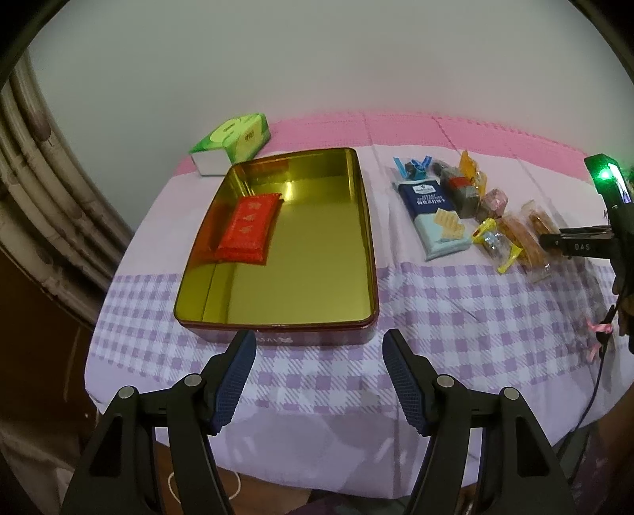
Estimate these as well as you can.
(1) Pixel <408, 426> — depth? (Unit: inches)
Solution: Roughly 6.1 in from the viewpoint.
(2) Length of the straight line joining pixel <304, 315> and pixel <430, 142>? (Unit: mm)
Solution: roughly 371 mm
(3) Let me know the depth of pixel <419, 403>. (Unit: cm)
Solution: 6.7 cm.
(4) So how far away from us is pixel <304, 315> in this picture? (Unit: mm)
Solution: Depth: 226 mm.
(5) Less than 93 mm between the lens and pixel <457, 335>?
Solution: no
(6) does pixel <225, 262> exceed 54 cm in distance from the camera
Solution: no
